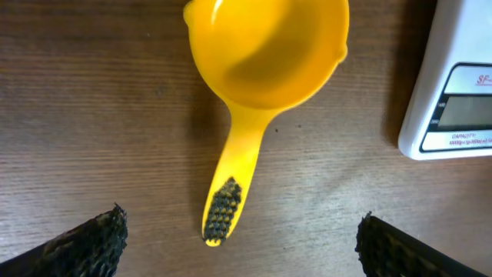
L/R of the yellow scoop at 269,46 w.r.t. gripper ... right
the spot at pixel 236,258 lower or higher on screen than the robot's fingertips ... lower
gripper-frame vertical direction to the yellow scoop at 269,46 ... up
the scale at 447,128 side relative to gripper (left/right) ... right
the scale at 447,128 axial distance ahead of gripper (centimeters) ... 7.0
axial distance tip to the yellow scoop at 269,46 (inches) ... 2.5
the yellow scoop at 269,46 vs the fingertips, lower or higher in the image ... higher
